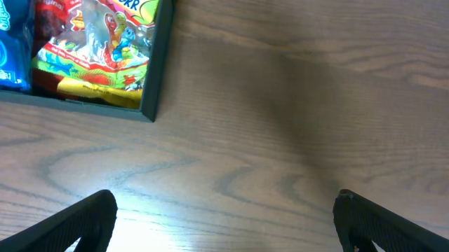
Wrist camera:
Along where the gripper points, the separation between its tips and the Oreo packet is 0.17 metres.
On the wrist cam picture, the Oreo packet is away from where the fingers aim, vertically, by 0.05 metres up.
The left/right displacement of the Oreo packet relative to the tool tip is 0.21 metres to the left.
